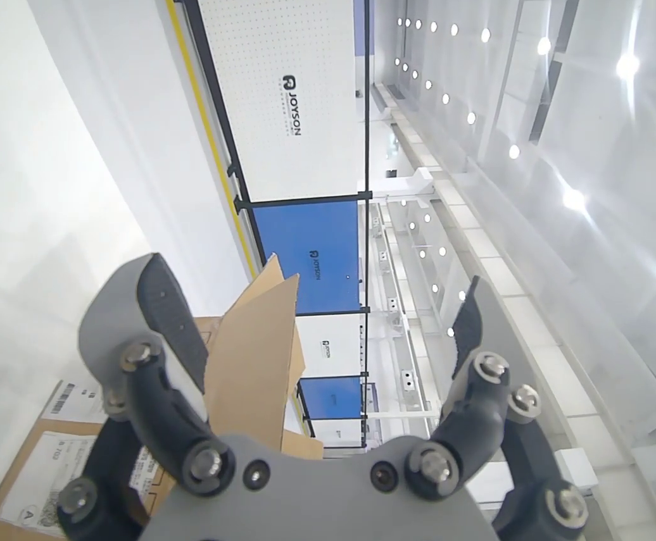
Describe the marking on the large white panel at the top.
A black logo reading JOYSON
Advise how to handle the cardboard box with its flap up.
Grip it gently and avoid bending the flap.
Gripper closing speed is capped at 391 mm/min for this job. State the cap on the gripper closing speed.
391 mm/min
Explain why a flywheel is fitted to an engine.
A flywheel stores rotational energy to smooth out the engine's uneven power pulses.
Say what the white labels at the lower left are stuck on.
The white labels are on a brown cardboard box.
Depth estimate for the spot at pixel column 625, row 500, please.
4.52 m
